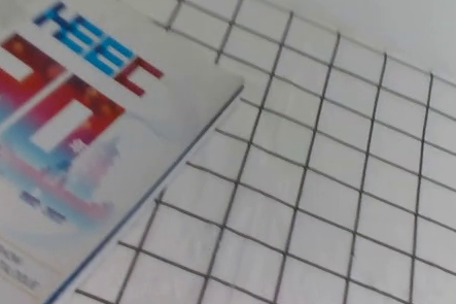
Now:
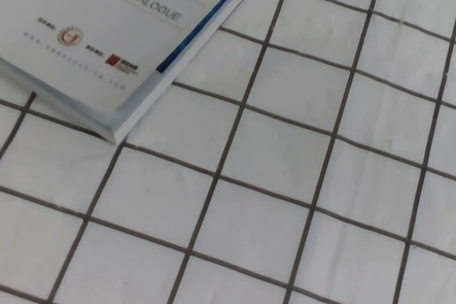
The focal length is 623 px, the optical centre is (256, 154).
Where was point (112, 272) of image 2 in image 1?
out of view
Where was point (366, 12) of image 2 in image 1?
[205, 277]
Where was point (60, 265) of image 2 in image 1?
out of view
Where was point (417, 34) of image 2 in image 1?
[245, 297]
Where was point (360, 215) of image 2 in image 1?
out of view
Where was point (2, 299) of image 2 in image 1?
out of view
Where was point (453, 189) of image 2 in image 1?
out of view
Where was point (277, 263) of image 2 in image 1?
out of view
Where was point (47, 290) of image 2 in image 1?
out of view
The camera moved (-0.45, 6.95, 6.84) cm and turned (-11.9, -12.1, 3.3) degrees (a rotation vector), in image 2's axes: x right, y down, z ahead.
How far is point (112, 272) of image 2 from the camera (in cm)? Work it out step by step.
Same point in image 1: out of view, so can't triangulate
Estimated depth ≈ 26.9 cm
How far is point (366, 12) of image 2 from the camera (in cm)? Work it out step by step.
Same point in image 1: (205, 277)
Lens distortion: small
With the camera's turn undone = (205, 277) rotated by (11.9, 12.1, -3.3) degrees = (341, 145)
Parallax in y = 145 − 12 = 133 px
Pixels from centre = 145 − 154 = -9 px
Depth = (focal length × move down − pixels from centre × move ahead) / parallax = (623 × 6.95 − (-9) × 6.84) / 133 = (4329.85 − (-61.56)) / 133 = 4391.41 / 133 = 33.0 cm
